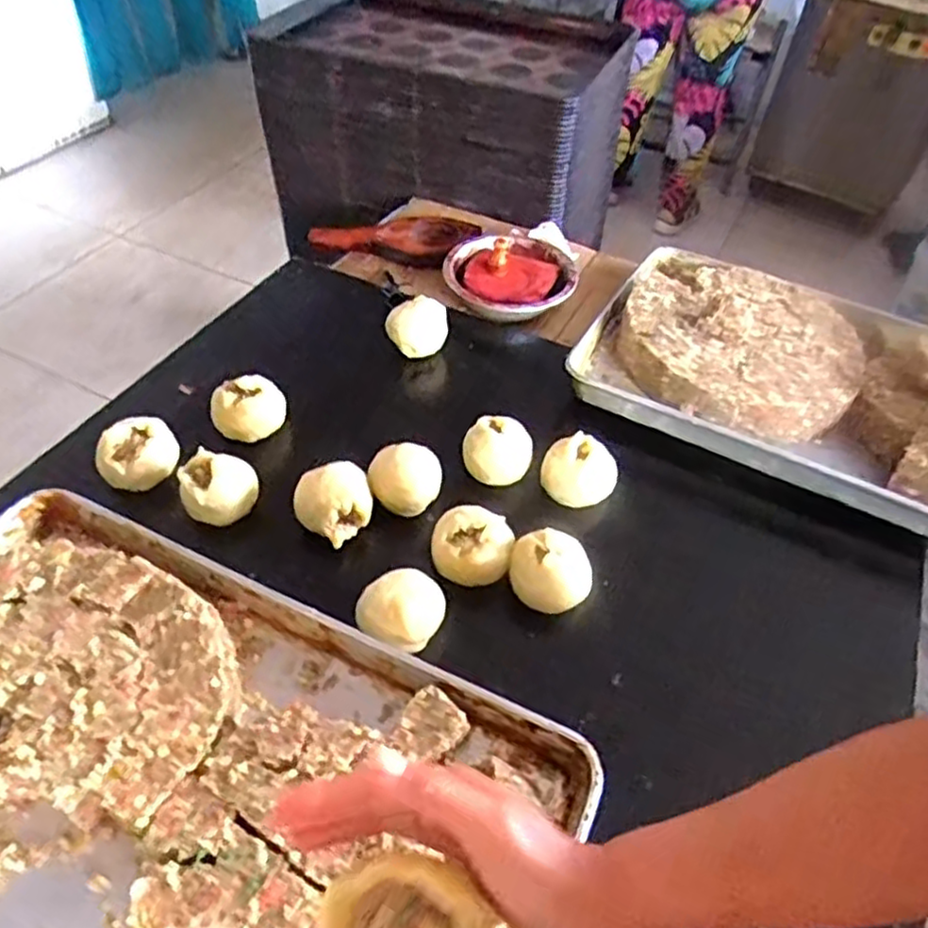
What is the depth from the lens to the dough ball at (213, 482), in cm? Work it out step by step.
Edges: (178, 487), (259, 487)
True span across the view ~ 8.4 cm
Span in the image = 259 - 178 = 81 px
Focal length ~ 720 px
Depth = focal length * true span / span in the image = 720 * 8.4 / 81 = 74.7 cm
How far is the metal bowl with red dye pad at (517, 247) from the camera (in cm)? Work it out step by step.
Edges: (442, 277), (578, 272)
True span across the view ~ 19.6 cm
Span in the image = sqrt((578 - 442)**2 + (277 - 272)**2) = 136 px
Depth = focal length * true span / span in the image = 720 * 19.6 / 136 = 103.8 cm
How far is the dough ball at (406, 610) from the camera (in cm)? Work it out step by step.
Edges: (364, 588), (440, 626)
True span across the view ~ 7.7 cm
Span in the image = sqrt((440 - 364)**2 + (626 - 588)**2) = 85 px
Depth = focal length * true span / span in the image = 720 * 7.7 / 85 = 65.2 cm
